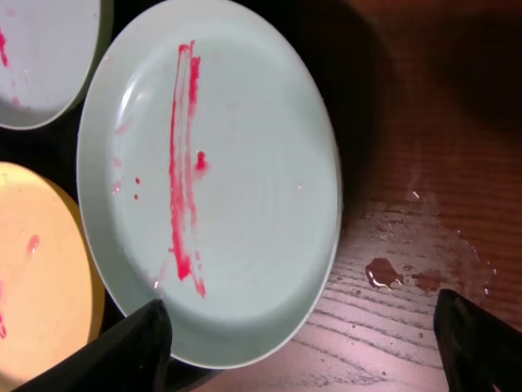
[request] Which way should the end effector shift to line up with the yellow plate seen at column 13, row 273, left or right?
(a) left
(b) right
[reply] (a) left
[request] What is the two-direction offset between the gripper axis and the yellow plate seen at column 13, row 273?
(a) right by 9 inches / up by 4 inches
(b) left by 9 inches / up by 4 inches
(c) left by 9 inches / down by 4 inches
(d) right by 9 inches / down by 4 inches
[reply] (c) left by 9 inches / down by 4 inches
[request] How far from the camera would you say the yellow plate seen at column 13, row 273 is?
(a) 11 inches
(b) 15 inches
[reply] (a) 11 inches
